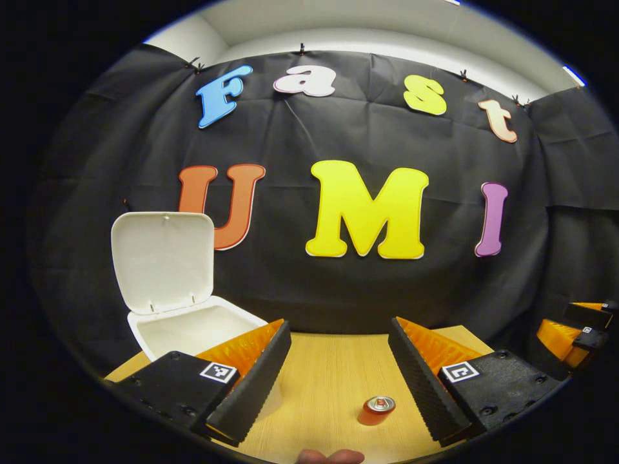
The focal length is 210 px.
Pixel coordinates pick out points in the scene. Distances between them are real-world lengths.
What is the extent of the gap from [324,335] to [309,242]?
0.385 m

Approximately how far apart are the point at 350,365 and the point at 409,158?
72.8cm

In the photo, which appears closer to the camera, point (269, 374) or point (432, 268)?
point (269, 374)

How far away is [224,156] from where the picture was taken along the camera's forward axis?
595 millimetres

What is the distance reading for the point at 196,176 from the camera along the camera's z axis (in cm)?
60.2

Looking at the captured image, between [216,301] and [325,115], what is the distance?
0.651 metres

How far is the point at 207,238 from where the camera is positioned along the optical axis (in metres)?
0.358

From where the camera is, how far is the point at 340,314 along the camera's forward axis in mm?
600

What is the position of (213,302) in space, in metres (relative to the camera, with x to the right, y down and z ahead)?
(-0.199, 0.155, 0.360)

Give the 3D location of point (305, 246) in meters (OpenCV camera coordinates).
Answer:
(-0.011, 0.046, 0.575)

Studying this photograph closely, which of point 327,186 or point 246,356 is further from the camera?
point 327,186

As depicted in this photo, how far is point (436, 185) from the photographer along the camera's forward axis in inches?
20.99

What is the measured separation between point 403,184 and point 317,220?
0.911 feet

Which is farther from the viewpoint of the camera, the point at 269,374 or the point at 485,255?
the point at 485,255

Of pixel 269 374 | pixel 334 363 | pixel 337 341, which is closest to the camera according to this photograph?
pixel 269 374

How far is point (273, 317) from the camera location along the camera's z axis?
2.020ft

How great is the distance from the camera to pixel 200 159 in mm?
603

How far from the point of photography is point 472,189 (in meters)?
0.516

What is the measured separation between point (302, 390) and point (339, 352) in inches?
8.21

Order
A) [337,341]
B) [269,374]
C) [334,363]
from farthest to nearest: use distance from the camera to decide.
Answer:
1. [337,341]
2. [334,363]
3. [269,374]

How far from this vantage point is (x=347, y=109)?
0.555 m

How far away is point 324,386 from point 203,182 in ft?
2.500

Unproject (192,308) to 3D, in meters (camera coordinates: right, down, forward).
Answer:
(-0.233, 0.160, 0.326)
